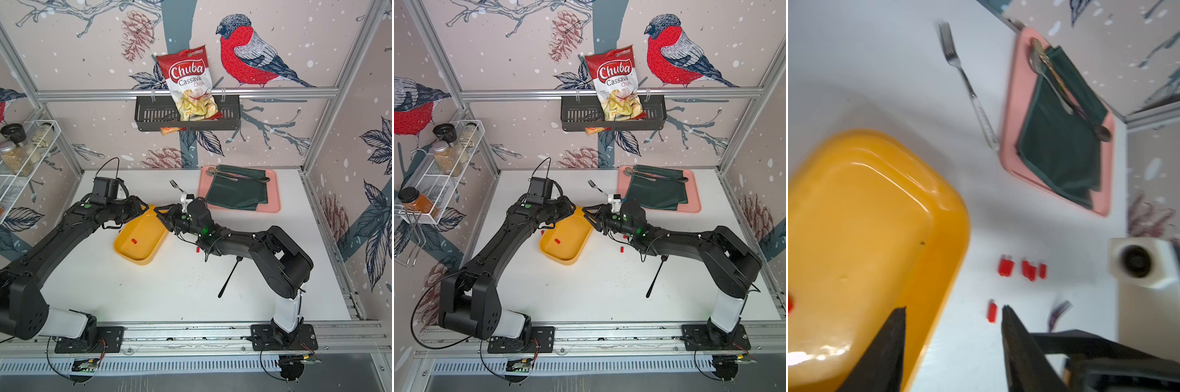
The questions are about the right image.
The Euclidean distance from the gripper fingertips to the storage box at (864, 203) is 17.8 centimeters.
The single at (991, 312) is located 26.5 centimeters from the end effector's fingertips.
